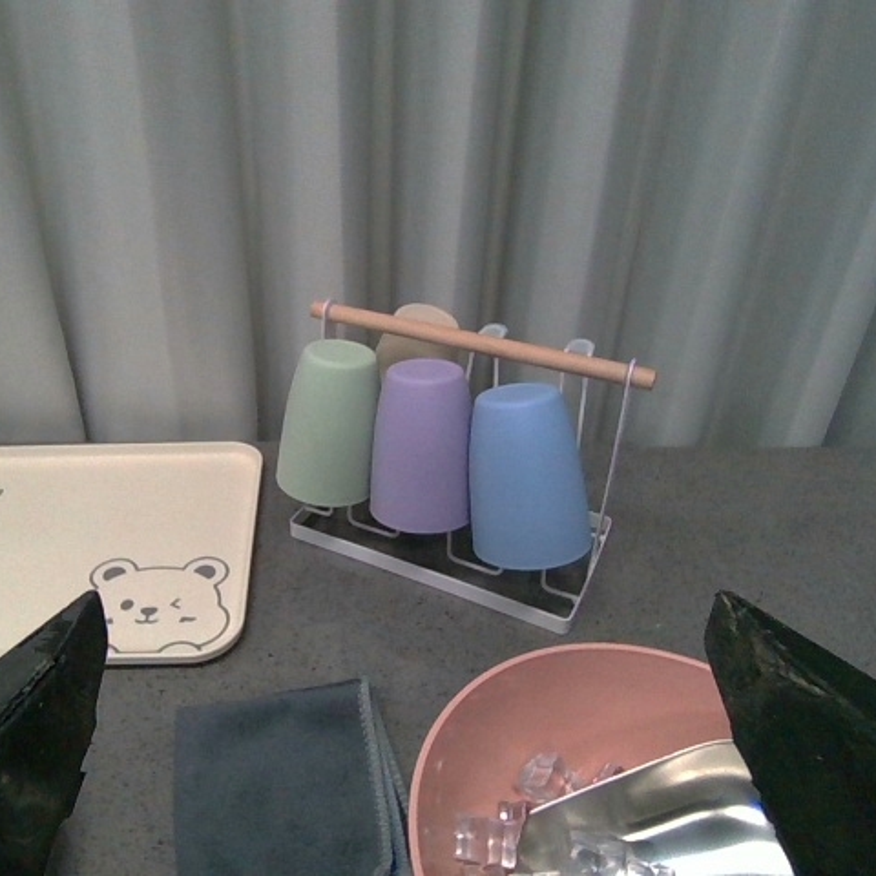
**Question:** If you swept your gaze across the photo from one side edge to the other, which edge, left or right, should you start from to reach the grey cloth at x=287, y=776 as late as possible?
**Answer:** right

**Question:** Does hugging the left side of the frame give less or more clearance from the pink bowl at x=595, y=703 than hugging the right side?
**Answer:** more

